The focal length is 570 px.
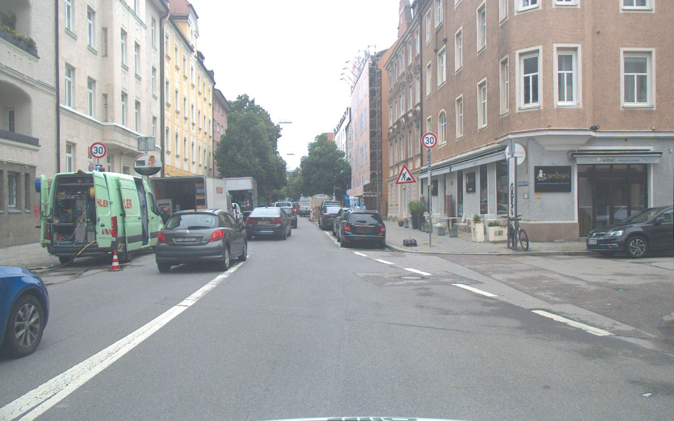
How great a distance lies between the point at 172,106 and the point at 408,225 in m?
24.7

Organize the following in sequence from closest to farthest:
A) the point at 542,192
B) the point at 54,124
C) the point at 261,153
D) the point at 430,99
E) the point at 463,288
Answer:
the point at 463,288
the point at 542,192
the point at 54,124
the point at 430,99
the point at 261,153

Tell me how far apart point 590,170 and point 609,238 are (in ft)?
23.9

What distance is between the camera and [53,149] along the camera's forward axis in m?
25.4

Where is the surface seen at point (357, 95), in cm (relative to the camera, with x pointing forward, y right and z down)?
(6751, 178, -1264)

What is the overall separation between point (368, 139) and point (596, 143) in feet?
124

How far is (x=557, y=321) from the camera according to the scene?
7.74 metres

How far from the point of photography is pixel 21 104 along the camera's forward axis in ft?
76.9

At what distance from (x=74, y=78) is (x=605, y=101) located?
2421 centimetres

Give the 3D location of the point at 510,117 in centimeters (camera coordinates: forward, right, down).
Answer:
(2145, 635, -323)

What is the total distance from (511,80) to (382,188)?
118ft

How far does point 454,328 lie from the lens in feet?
23.9

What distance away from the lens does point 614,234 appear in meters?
16.0

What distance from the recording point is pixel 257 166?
6521 centimetres

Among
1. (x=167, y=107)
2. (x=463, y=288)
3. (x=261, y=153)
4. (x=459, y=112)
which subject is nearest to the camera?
(x=463, y=288)

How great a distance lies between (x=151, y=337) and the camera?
22.2 ft

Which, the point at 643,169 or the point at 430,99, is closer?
the point at 643,169

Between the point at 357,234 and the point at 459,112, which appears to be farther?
the point at 459,112

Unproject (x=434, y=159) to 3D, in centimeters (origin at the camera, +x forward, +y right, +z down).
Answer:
(3579, 581, -286)

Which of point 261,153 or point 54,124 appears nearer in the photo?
point 54,124

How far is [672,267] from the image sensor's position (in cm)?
1330

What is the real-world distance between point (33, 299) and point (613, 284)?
993 cm

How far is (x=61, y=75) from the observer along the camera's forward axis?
26231 millimetres
